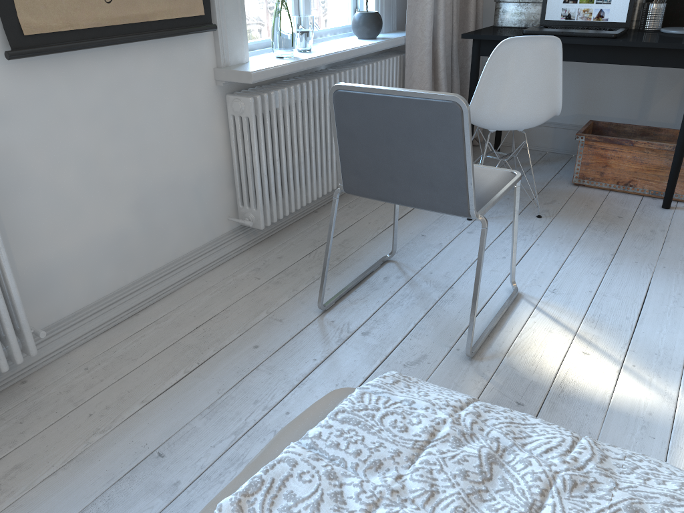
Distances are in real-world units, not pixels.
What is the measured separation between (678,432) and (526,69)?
1558 mm

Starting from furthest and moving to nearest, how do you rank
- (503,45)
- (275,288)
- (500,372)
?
1. (503,45)
2. (275,288)
3. (500,372)

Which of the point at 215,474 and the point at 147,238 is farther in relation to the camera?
the point at 147,238

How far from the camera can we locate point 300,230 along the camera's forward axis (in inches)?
108

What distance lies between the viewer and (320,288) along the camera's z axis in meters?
2.04

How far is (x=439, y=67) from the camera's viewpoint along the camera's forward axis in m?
3.24

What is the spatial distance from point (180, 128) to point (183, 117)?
0.04 m

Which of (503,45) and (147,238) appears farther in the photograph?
(503,45)

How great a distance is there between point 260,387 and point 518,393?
2.43 feet

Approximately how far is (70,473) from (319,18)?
234 cm

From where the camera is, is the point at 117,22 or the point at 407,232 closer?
the point at 117,22

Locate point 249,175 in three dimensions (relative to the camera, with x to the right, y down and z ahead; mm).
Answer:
(-373, -371, 2388)

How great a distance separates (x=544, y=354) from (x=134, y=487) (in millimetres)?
1231

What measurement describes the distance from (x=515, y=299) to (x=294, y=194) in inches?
42.2

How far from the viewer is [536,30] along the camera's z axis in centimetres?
292

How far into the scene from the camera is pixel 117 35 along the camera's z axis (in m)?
1.81

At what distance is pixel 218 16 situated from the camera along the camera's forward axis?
7.07 ft

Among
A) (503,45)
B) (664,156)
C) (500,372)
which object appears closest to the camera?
(500,372)

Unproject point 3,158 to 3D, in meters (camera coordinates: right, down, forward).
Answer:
(-0.94, -0.30, 1.64)

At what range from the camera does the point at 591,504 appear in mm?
610

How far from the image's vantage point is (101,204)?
1944mm

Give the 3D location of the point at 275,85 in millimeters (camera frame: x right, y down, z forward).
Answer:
(-272, -743, 2423)

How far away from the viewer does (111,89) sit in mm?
1877
